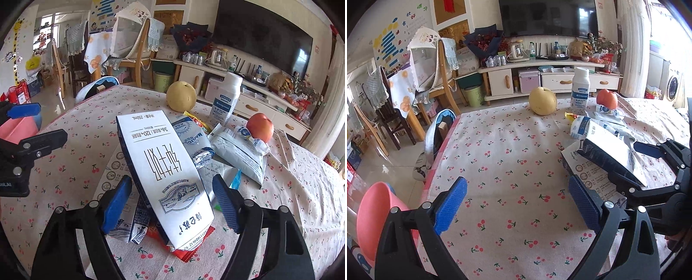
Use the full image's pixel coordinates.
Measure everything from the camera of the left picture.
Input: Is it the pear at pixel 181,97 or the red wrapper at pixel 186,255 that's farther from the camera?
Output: The pear.
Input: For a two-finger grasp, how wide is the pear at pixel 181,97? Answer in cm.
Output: 7.8 centimeters.
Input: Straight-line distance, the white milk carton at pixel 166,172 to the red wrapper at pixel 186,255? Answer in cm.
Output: 10.2 centimeters.
